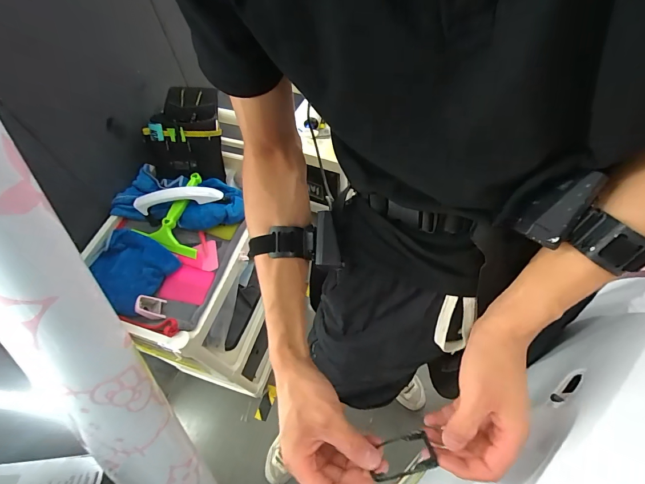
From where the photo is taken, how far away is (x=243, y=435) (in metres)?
1.162

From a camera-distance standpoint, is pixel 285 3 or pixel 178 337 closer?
pixel 285 3

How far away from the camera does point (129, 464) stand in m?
0.893

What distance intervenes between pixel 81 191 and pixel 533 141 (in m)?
0.790

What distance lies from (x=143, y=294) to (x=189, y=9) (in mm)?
544

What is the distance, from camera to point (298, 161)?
40.6 centimetres

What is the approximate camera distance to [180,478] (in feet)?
2.634

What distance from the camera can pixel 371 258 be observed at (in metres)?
0.405

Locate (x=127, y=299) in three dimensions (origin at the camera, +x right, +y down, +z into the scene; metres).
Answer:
(-0.371, 0.109, 0.643)

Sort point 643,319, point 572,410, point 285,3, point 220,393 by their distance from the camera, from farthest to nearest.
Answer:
point 220,393, point 643,319, point 572,410, point 285,3

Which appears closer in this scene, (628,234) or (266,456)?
(628,234)

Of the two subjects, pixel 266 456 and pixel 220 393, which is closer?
pixel 266 456

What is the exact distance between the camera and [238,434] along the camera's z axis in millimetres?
1174

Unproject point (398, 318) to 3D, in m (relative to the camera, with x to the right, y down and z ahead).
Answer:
(0.096, 0.096, 0.429)

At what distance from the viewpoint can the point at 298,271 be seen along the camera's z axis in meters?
0.383

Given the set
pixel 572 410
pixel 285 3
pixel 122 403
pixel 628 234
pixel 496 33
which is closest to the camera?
pixel 496 33

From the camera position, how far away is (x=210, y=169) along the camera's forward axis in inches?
31.69

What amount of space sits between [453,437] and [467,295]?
139mm

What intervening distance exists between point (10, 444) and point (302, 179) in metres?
0.823

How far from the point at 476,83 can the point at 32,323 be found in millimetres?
619

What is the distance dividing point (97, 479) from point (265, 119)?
1.138 meters

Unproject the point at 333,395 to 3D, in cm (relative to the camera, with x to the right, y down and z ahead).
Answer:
(1.0, 15.3, 33.7)

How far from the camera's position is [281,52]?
0.879ft
